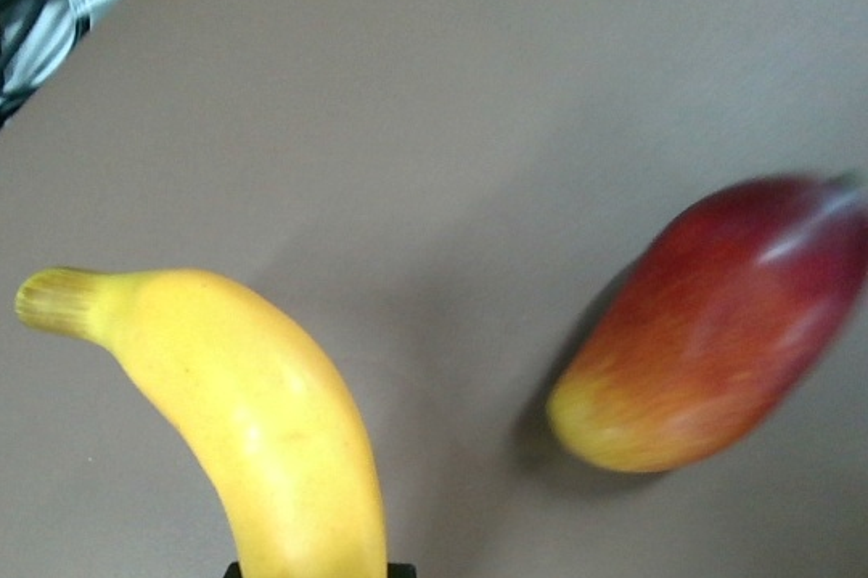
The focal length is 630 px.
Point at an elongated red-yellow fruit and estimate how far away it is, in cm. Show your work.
Position in the image: (716, 354)
Edges: (615, 470), (823, 178)
Apparent size = sqrt((823 - 615)**2 + (470 - 178)**2) = 359 px
Actual size ~ 11.6 cm
Depth = focal length * actual size / apparent size = 630 * 11.6 / 359 = 20.4 cm
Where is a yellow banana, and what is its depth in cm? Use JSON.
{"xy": [274, 458], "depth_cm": 13.3}
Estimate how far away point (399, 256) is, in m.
0.26
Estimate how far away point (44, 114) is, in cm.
29.5
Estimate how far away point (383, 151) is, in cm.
26.6
